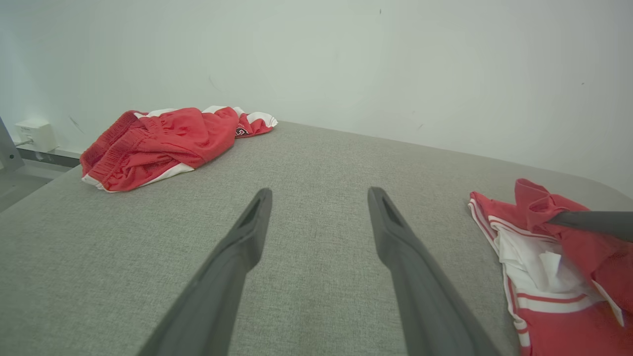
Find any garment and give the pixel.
column 533, row 247
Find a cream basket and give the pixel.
can't see any cream basket
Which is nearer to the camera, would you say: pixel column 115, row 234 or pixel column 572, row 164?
pixel column 115, row 234
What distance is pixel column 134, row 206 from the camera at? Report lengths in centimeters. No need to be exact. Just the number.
24
